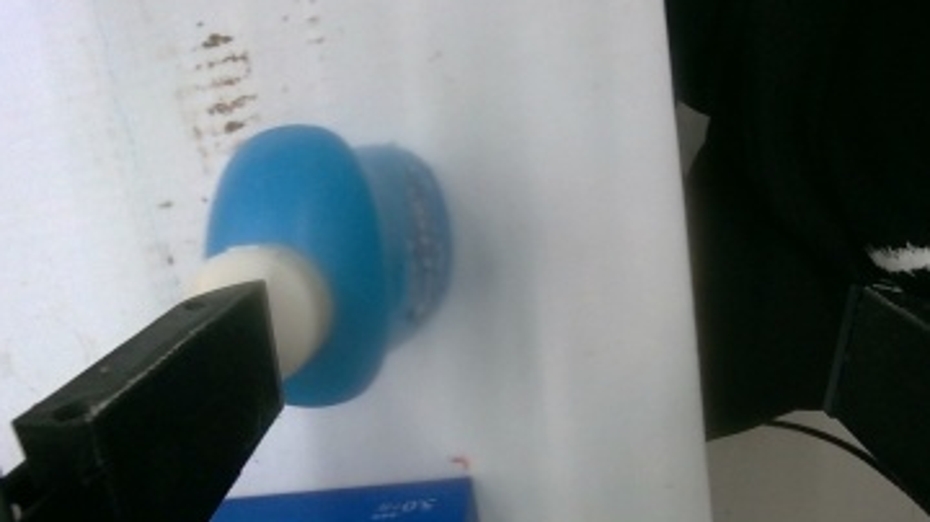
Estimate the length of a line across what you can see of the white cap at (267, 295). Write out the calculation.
Physical span ~ 3.1 cm
Edge pixels: (220, 254), (322, 342)
Apparent span = sqrt((322 - 220)**2 + (342 - 254)**2) = 135 px
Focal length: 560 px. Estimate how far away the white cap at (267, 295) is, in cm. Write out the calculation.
Depth = focal length * physical span / apparent span = 560 * 3.1 / 135 = 12.9 cm
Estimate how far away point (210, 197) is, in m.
0.32
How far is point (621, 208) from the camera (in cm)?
30.8
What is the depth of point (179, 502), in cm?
7.1
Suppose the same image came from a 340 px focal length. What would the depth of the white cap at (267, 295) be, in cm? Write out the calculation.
Depth = focal length * physical span / apparent span = 340 * 3.1 / 135 = 7.8 cm
